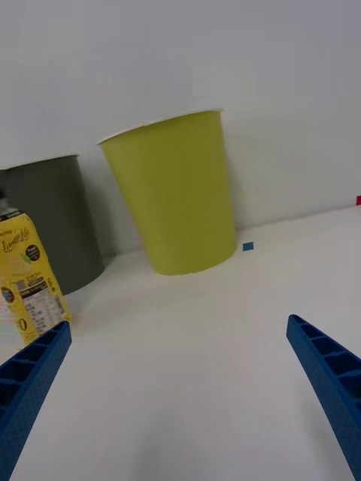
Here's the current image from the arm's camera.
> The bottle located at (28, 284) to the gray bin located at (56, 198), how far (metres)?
0.193 metres
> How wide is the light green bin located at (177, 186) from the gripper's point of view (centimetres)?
17.0 centimetres
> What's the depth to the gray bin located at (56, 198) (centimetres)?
49.2 centimetres
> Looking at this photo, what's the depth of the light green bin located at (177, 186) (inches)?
16.7 inches
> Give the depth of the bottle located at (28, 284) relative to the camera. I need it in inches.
13.7 inches
